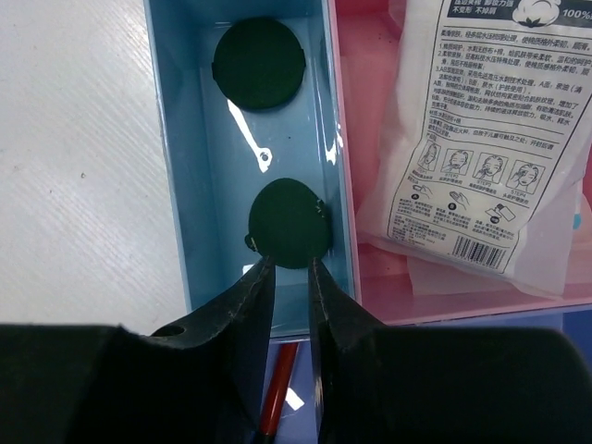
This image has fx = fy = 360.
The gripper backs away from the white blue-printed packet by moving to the left.
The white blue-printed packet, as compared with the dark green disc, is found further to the right in the image.
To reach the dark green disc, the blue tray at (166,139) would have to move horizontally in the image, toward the right.
